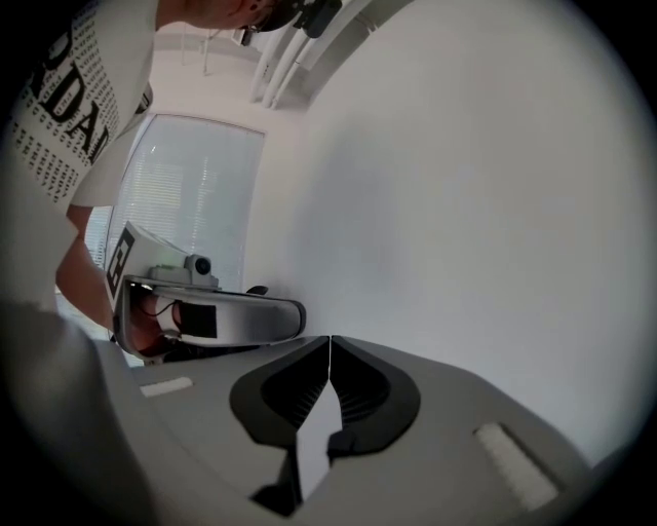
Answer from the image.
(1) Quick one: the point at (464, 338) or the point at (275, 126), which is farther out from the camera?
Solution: The point at (275, 126).
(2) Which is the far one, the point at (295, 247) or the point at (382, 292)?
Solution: The point at (295, 247).
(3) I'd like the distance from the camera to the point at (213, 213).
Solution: 1.034 m.
